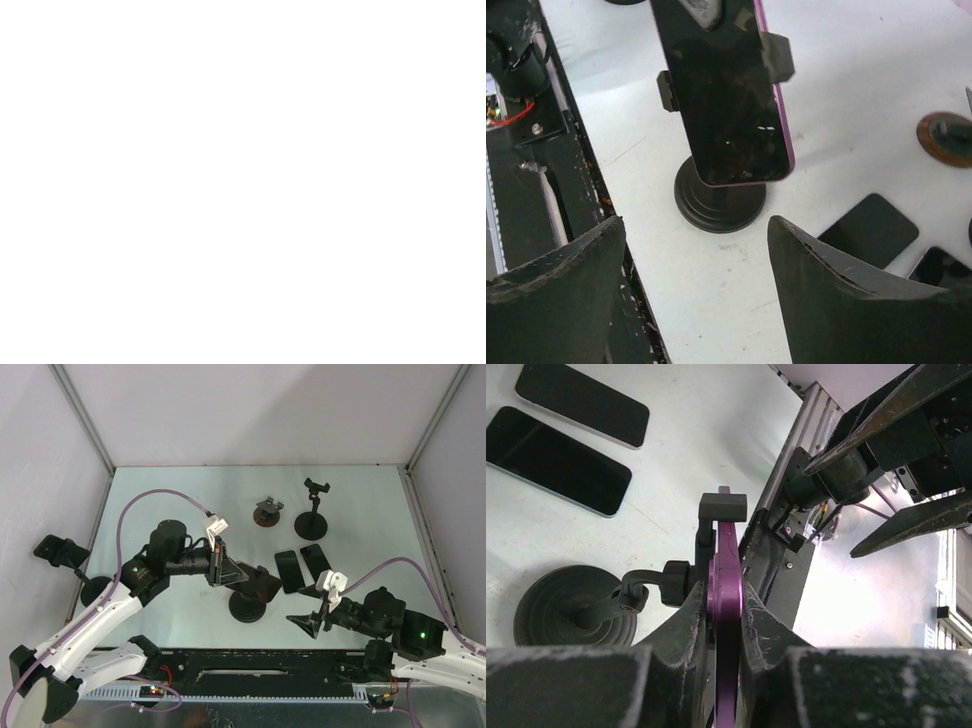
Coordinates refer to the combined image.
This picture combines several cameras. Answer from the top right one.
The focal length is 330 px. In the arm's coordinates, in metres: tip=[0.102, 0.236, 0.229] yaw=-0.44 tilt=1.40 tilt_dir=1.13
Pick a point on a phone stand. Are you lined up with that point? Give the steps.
Phone stand: pixel (719, 203)
Going straight down, the gripper lands at: (698, 303)
Offset right in the image ≈ 0.025 m
Offset up in the image ≈ 0.109 m
Image right, in the arm's axes = (cos(yaw), sin(yaw)) = (cos(-0.44), sin(-0.44)) = (0.905, -0.426)
Image up, in the arm's axes = (-sin(yaw), cos(yaw)) = (0.426, 0.905)
Move = offset right × image right + offset up × image up = 0.025 × (0.905, -0.426) + 0.109 × (0.426, 0.905) = (0.069, 0.088) m
New position = tip + move = (0.102, 0.236) + (0.069, 0.088) = (0.171, 0.324) m
Length of the move = √(0.069² + 0.088²) = 0.112 m
Lined up (within 0.02 m)? 0.112 ≥ 0.02, so no
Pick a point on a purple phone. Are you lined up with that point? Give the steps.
Purple phone: pixel (728, 99)
Going straight down, the gripper lands at: (698, 303)
Offset right in the image ≈ 0.021 m
Offset up in the image ≈ 0.083 m
Image right, in the arm's axes = (cos(yaw), sin(yaw)) = (cos(-0.44), sin(-0.44)) = (0.905, -0.426)
Image up, in the arm's axes = (-sin(yaw), cos(yaw)) = (0.426, 0.905)
Move = offset right × image right + offset up × image up = 0.021 × (0.905, -0.426) + 0.083 × (0.426, 0.905) = (0.054, 0.066) m
New position = tip + move = (0.102, 0.236) + (0.054, 0.066) = (0.156, 0.302) m
Length of the move = √(0.054² + 0.066²) = 0.085 m
Lined up (within 0.02 m)? 0.085 ≥ 0.02, so no
